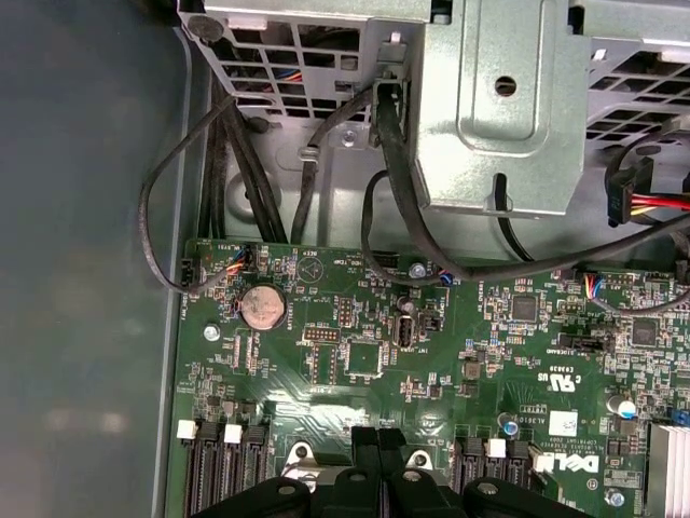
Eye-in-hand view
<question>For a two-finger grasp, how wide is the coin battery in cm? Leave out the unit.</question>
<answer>2.1</answer>
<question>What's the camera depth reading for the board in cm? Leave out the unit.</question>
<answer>20.1</answer>
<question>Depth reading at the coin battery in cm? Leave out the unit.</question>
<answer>19.5</answer>
